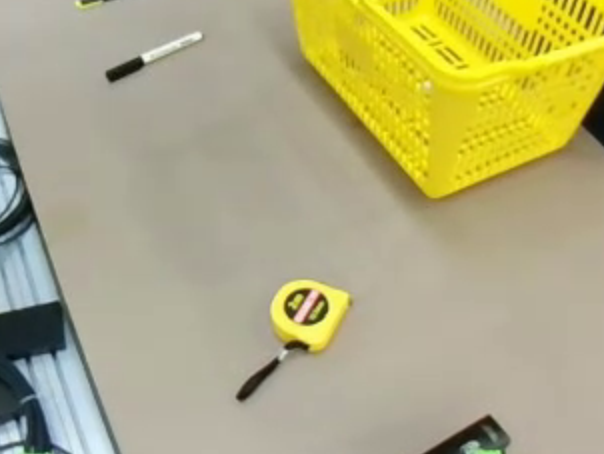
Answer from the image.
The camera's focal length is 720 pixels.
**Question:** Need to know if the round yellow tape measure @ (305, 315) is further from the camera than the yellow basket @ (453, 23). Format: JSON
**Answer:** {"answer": false}

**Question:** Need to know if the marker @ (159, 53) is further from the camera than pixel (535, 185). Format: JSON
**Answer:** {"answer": true}

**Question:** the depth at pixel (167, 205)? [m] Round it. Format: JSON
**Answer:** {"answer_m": 0.71}

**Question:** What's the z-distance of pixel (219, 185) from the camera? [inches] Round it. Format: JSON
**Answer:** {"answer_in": 29}

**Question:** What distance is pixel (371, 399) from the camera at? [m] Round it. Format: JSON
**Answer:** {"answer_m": 0.58}

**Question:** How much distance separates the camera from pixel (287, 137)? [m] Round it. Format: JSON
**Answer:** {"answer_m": 0.78}

